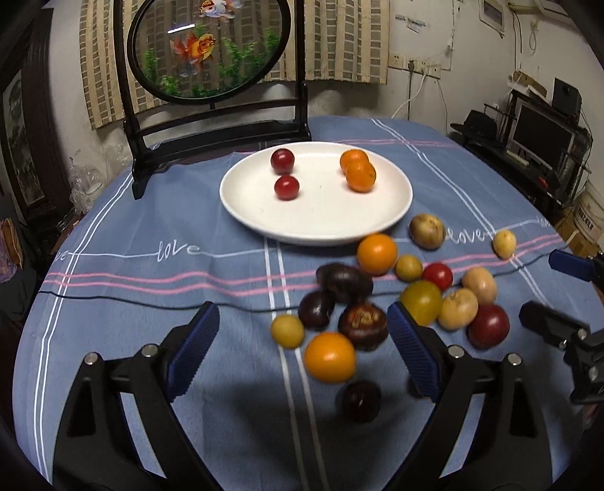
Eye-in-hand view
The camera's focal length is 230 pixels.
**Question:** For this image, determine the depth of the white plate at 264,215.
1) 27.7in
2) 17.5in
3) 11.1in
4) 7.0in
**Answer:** 3

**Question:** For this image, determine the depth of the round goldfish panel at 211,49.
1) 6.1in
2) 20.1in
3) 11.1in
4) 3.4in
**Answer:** 3

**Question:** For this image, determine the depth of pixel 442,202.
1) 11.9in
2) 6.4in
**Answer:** 1

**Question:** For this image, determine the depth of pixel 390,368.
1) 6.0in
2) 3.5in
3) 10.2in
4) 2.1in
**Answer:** 1

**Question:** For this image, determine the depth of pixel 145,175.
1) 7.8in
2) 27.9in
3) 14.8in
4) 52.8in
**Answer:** 3

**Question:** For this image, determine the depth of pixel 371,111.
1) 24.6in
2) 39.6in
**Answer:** 2

